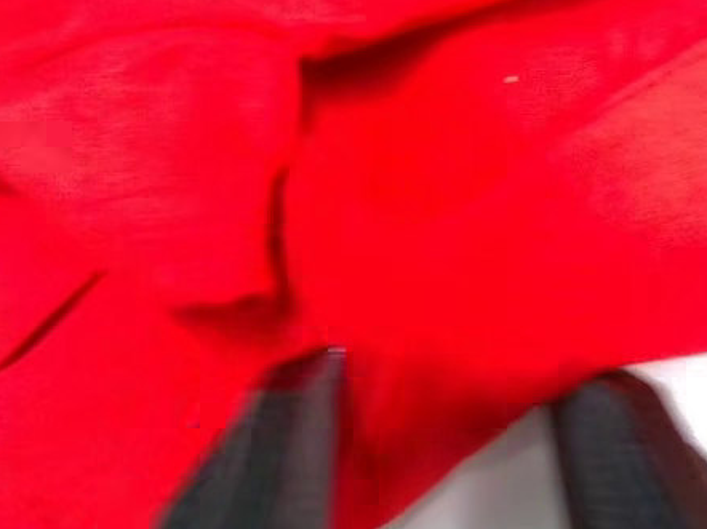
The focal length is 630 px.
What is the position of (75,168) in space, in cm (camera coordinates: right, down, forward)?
(-4.6, -1.6, 10.8)

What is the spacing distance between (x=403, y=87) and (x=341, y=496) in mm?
64

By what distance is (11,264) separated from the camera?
12.7 centimetres

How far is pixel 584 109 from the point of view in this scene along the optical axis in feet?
0.279

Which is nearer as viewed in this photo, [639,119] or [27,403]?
[639,119]

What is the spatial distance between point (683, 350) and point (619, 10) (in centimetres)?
4.8

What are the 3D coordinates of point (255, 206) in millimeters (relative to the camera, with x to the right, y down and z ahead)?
(-15, -9, 98)

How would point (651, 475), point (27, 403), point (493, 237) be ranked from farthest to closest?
point (27, 403), point (493, 237), point (651, 475)

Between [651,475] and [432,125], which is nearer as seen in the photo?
[651,475]

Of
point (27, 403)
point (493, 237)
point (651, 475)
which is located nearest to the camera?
point (651, 475)

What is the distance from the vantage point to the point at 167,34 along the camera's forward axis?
4.22 inches

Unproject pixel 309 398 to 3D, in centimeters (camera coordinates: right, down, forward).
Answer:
(-0.5, 1.6, 7.5)

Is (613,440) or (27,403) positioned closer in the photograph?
(613,440)

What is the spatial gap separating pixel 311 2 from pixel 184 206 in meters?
0.037

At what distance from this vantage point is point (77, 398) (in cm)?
11.8

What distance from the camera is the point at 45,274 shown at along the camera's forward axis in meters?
0.124

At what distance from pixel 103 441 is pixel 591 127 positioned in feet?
0.319

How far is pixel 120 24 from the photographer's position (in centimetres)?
11.5

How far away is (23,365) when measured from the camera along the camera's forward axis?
0.122 meters

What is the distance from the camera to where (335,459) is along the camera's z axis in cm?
9.1

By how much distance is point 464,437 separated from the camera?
0.282 feet

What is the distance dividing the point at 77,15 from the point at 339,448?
95mm
